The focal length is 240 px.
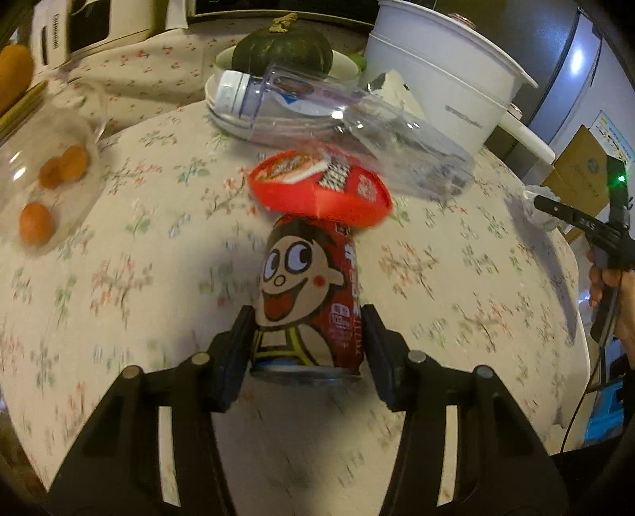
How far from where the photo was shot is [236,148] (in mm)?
213

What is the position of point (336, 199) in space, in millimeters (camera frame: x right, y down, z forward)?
(16, -28, 133)

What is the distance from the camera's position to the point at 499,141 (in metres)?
0.42

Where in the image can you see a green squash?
(284, 48)

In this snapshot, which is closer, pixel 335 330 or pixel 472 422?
pixel 472 422

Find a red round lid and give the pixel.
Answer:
(318, 187)

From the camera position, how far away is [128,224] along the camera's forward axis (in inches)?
5.98

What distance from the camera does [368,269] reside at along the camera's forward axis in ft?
0.56

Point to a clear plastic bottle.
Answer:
(357, 123)

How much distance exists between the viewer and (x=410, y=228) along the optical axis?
19.8cm

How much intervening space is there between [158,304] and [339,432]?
0.13 m

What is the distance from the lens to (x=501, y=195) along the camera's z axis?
276mm

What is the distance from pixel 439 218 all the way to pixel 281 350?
20.0 centimetres

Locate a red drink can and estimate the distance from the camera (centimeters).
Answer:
(302,278), 10.1 centimeters

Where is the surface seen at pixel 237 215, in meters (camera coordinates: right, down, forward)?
(-0.052, -0.026, 0.174)

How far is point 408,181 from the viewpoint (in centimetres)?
20.3

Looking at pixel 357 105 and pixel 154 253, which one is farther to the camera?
pixel 357 105

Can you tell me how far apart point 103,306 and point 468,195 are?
373 millimetres

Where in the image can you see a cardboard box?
(580, 171)

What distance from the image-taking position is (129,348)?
11.0 centimetres

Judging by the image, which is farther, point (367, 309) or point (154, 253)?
point (154, 253)

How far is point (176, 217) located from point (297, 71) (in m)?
0.15
